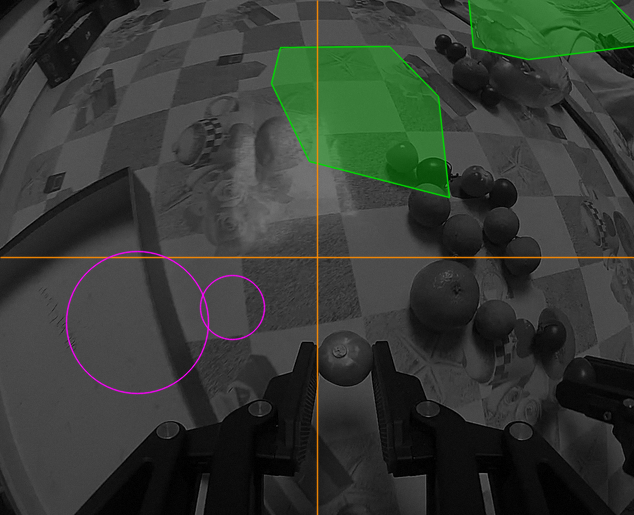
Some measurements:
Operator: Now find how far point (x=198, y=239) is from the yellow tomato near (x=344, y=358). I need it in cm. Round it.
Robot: 13
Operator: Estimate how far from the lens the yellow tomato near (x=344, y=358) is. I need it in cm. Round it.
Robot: 11
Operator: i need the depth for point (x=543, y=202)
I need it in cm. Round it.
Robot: 20
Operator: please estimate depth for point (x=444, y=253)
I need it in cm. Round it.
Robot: 18
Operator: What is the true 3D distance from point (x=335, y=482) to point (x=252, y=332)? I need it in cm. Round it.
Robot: 10
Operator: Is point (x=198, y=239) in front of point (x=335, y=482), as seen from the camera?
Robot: no
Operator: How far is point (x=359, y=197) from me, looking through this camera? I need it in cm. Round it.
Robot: 20
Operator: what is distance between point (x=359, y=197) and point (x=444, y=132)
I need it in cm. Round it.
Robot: 10
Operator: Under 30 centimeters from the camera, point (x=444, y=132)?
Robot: yes
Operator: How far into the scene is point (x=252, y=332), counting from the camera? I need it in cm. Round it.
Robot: 17
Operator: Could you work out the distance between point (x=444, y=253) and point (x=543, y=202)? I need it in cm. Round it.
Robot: 12
